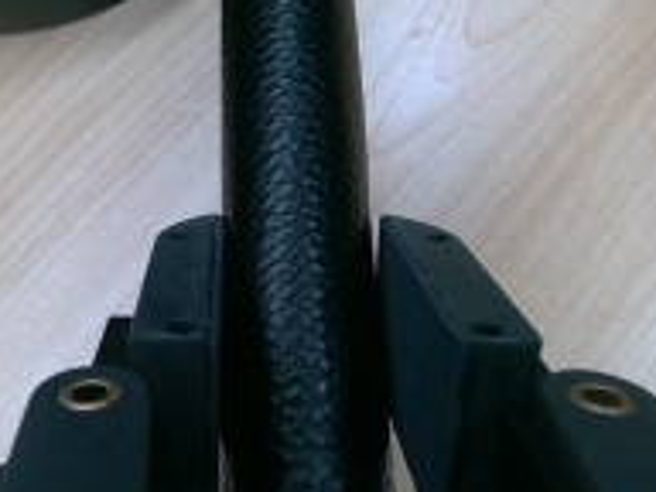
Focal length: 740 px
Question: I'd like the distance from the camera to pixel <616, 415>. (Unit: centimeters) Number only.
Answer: 7.2

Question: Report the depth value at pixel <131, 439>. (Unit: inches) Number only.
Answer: 2.5

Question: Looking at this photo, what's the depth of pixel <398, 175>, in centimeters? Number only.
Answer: 20.3

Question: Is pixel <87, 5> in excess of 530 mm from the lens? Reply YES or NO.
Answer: NO

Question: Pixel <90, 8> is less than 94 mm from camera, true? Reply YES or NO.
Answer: NO

